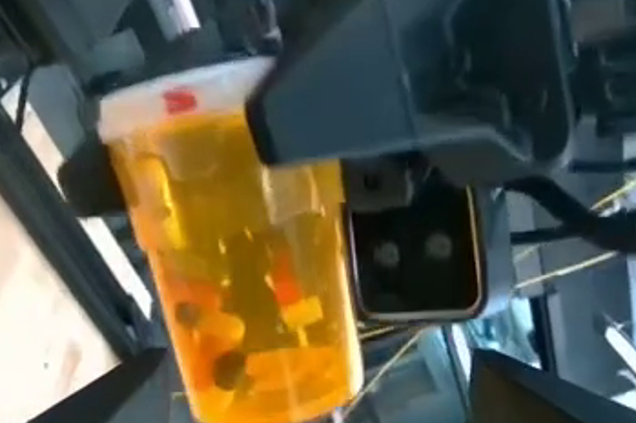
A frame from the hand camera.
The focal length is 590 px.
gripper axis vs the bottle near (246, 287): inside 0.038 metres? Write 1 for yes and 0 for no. 1
